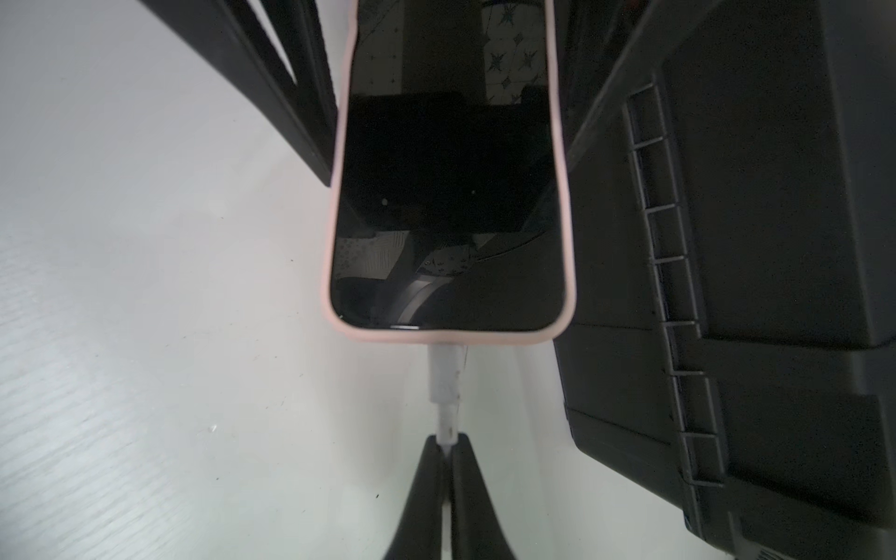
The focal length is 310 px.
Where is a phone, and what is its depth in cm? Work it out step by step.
Position in the image: (449, 257)
Edges: (333, 171), (566, 171)
Apparent size = 566 - 333 = 233 px
Physical size ~ 7.0 cm
Depth = focal length * physical size / apparent size = 310 * 7.0 / 233 = 9.3 cm
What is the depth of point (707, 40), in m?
0.147
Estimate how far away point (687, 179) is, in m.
0.163
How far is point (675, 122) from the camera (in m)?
0.163
